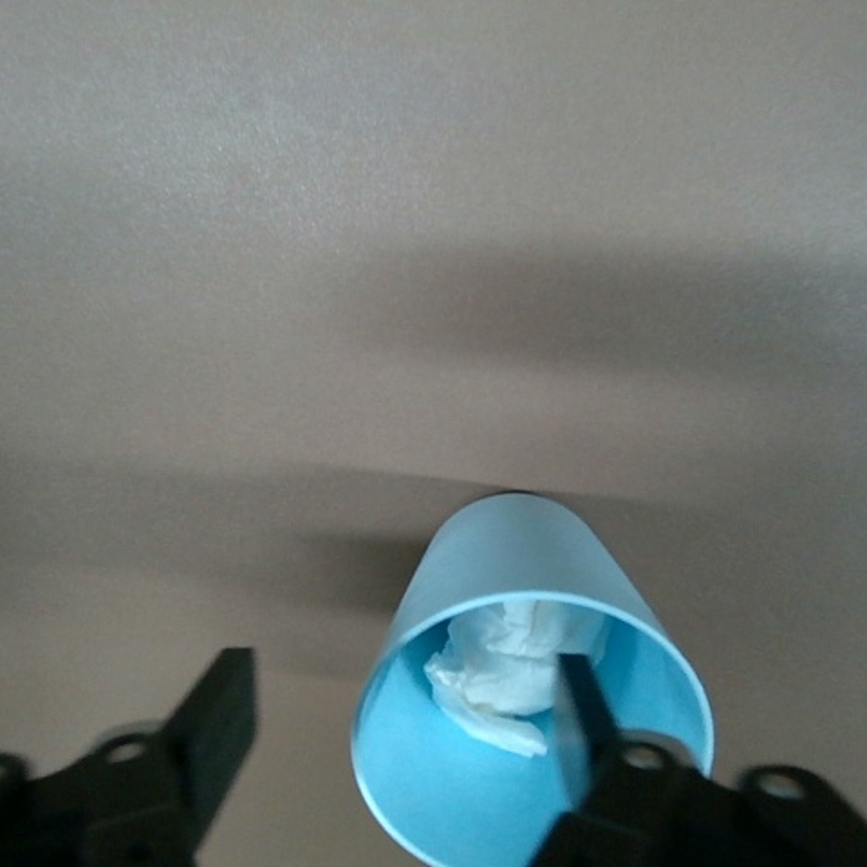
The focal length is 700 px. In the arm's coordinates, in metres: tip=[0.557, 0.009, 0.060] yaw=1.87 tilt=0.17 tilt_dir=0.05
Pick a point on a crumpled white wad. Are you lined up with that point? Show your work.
Crumpled white wad: at (497, 674)
Spot straight below the gripper: (415, 640)
Gap right in the image ≈ 0.022 m
Gap up in the image ≈ -0.006 m
Image right, in the arm's axes = (cos(yaw), sin(yaw)) = (cos(1.87), sin(1.87)) = (-0.295, 0.956)
Image up, in the arm's axes = (-sin(yaw), cos(yaw)) = (-0.956, -0.295)
Move = gap right × image right + gap up × image up = 0.022 × (-0.295, 0.956) + (-0.006) × (-0.956, -0.295) = (-0.001, 0.023) m
New position = tip + move = (0.557, 0.009) + (-0.001, 0.023) = (0.556, 0.032) m
Distance to move = √((-0.001)² + 0.023²) = 0.023 m
Lined up (within 0.02 m)? 0.023 ≥ 0.02, so no
